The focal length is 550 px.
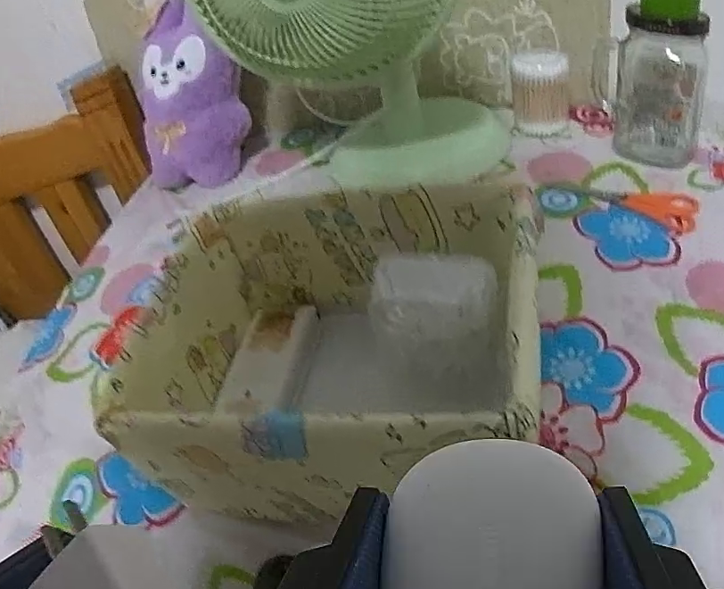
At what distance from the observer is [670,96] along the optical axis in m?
0.38

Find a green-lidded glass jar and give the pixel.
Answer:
(661, 83)

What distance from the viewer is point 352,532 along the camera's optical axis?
9.7 cm

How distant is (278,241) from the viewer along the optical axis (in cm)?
33.2

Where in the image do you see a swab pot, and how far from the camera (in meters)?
[540,92], 0.473 meters

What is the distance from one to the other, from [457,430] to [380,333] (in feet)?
0.29

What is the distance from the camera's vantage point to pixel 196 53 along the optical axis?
513 mm

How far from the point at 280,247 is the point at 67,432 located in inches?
8.76

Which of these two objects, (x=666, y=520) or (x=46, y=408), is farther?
(x=46, y=408)

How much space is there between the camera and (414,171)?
1.549 feet

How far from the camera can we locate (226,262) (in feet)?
1.12

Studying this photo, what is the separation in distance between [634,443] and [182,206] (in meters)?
0.49

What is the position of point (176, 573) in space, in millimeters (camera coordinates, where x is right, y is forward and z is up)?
(-111, 267, -148)

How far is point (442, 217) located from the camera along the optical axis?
0.30 metres

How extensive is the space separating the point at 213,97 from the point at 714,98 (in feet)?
1.78

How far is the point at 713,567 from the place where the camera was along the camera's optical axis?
0.630 feet

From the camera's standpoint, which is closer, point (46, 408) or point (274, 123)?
point (46, 408)

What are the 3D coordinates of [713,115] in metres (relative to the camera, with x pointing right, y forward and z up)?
(0.364, 0.484, 0.209)

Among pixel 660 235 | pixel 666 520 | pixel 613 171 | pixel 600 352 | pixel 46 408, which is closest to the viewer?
pixel 666 520
